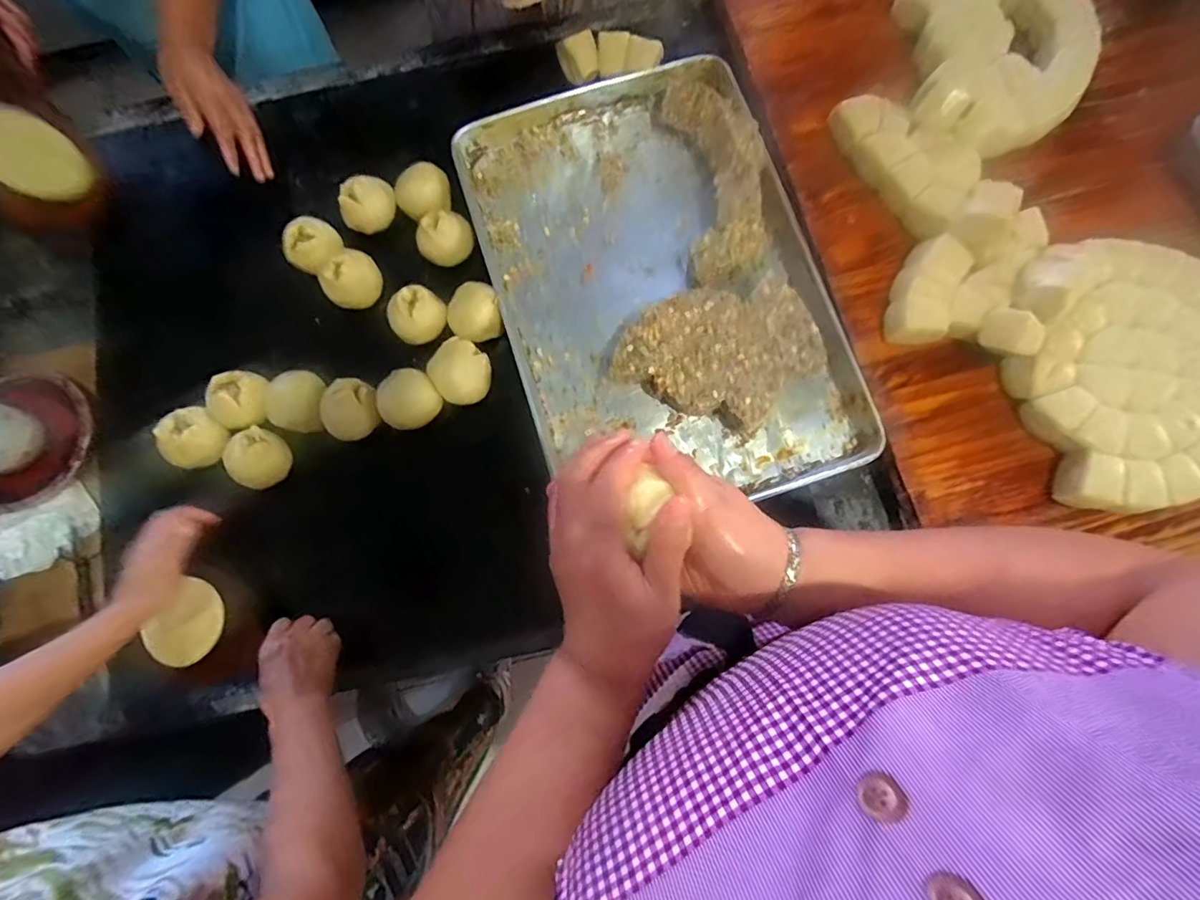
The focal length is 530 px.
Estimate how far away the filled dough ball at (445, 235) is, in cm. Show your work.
Edges: (415, 238), (474, 238)
True size ≈ 8.0 cm
Apparent size = 474 - 415 = 59 px
Depth = focal length · true size / apparent size = 530 · 8.0 / 59 = 71.9 cm
